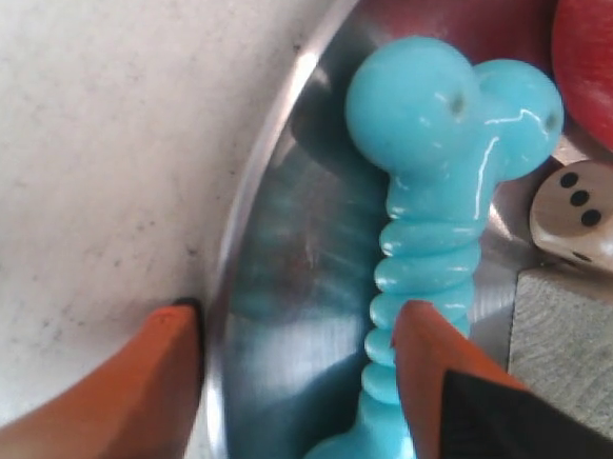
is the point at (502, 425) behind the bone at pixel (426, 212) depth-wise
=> no
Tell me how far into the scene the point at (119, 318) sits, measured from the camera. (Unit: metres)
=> 0.116m
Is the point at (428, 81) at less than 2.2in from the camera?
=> no
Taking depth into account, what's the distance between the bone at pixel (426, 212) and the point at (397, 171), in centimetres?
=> 1.2cm
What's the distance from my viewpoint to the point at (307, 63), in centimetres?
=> 11.2cm
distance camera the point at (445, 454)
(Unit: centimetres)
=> 9.0cm
